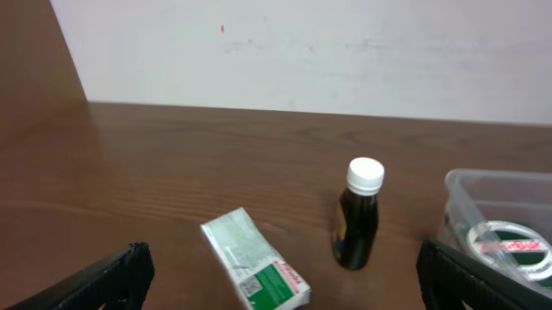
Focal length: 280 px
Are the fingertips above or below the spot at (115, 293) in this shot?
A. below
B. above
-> B
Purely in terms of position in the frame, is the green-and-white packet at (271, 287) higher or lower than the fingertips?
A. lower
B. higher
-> A
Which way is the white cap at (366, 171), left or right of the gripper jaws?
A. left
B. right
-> B
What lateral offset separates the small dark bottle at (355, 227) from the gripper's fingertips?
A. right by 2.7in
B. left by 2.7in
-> A
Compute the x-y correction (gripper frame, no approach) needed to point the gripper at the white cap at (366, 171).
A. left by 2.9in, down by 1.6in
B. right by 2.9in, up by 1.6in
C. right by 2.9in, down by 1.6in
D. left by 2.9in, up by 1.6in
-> C
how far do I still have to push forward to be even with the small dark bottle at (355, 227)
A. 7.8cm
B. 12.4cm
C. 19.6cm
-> B
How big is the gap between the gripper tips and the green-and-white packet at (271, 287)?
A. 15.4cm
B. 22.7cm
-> A
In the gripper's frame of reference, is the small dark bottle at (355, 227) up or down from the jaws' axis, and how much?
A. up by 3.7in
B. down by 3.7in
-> B
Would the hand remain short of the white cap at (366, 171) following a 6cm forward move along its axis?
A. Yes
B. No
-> A
